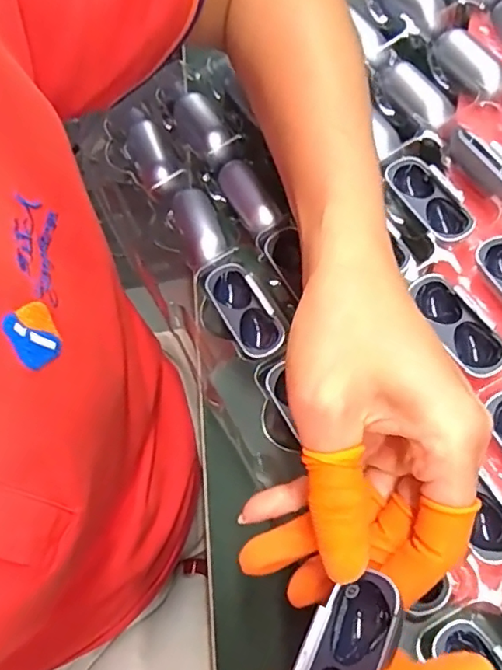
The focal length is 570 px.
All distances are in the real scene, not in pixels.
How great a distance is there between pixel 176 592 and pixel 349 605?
0.33 metres

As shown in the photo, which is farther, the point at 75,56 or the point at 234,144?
the point at 234,144

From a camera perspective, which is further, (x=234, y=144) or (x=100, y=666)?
(x=100, y=666)

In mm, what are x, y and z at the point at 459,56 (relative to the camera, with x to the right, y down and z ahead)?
(122, -159, 344)

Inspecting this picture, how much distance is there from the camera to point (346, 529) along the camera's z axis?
173 mm

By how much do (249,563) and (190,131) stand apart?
274mm

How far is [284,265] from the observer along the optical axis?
0.31 meters

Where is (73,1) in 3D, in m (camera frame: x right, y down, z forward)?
(-0.068, -0.128, 0.242)

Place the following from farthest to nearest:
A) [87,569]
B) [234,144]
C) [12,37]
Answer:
[234,144], [87,569], [12,37]

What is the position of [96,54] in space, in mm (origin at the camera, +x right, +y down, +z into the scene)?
(-63, -115, 256)

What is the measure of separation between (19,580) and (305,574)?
0.12m

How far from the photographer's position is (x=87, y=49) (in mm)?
254

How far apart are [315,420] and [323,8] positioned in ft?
0.69

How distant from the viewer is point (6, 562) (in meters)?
0.23

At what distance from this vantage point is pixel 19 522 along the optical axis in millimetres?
236

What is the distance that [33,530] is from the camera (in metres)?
0.24

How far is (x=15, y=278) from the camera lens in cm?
22.5

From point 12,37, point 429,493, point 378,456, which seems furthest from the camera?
point 12,37

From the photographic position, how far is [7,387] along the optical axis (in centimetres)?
22.3

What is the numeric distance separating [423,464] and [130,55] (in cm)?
21.1

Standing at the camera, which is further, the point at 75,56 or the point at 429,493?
the point at 75,56

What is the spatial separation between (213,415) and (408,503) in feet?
0.45

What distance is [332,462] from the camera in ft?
0.56
